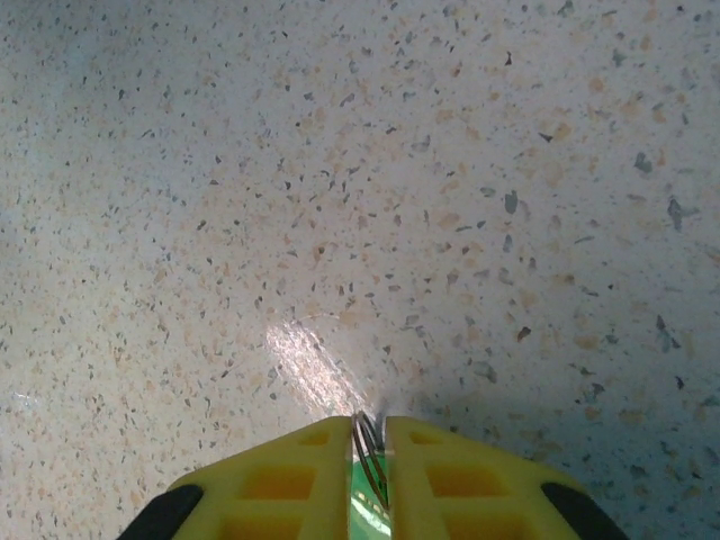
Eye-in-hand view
how far apart the point at column 306, row 138 and the point at column 599, row 432
(in mm)
Answer: 103 millimeters
how far apart the point at column 504, row 412 and the point at column 699, row 293
(in mm)
Answer: 44 millimeters
how far apart the point at column 478, row 161 and the point at column 620, row 282
(in mm)
Answer: 41 millimeters
In this picture, how far from the camera is the point at column 599, row 432 in mm?
Answer: 88 millimeters
Quick one: depth of the point at column 593, row 388 in mm?
Answer: 89 millimeters
